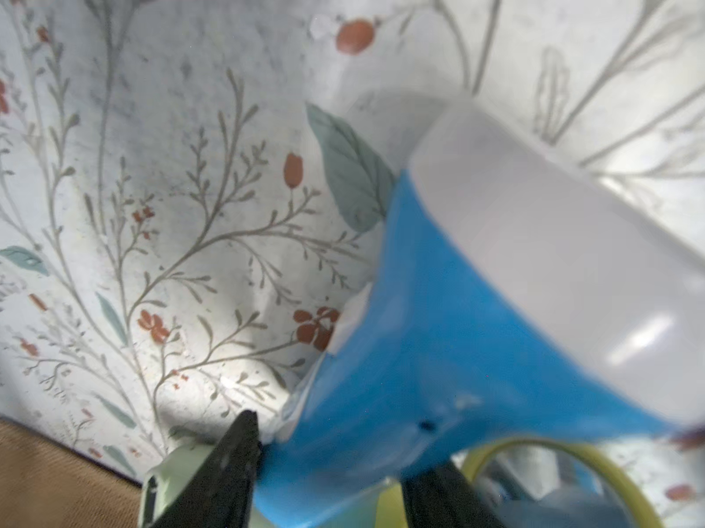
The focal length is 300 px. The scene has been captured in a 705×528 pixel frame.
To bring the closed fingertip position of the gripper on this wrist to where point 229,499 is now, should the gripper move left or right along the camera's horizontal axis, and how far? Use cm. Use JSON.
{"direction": "left", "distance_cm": 2.2}

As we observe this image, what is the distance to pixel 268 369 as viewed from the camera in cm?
11.7

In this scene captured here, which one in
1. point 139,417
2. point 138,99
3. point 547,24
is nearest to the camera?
point 547,24

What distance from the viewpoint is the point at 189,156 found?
8.2cm

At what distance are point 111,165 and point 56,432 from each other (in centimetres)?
23.4

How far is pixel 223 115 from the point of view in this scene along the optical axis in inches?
2.93

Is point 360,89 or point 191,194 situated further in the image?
point 191,194

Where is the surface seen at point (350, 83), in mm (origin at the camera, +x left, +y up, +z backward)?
(1, 38, -66)

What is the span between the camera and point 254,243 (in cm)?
9.1

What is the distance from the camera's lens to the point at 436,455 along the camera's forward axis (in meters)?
0.070

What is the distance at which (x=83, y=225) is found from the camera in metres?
0.103

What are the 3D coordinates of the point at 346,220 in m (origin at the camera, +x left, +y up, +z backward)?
(0.002, 0.011, -0.081)

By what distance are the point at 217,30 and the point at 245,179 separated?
3.2 cm

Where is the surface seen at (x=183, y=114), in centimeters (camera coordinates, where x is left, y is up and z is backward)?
(4.6, 3.8, -7.7)

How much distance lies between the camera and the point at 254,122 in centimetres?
7.4

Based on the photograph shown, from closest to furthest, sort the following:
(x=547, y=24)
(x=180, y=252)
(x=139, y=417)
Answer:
(x=547, y=24), (x=180, y=252), (x=139, y=417)

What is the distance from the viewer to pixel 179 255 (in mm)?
100

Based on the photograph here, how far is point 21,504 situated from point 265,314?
24.4 cm

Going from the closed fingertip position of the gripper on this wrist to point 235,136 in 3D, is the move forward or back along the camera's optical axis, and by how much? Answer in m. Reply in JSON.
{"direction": "back", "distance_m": 0.019}

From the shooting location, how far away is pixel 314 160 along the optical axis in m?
0.075

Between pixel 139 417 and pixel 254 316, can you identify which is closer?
pixel 254 316

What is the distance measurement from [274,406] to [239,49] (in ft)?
0.396

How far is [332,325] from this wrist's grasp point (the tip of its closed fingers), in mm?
30

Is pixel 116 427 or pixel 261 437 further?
pixel 116 427

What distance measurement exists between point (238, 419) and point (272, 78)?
0.087m

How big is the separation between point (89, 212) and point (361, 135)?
0.102 metres

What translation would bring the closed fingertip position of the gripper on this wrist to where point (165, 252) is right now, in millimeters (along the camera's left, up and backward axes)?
(60, 53, -5)
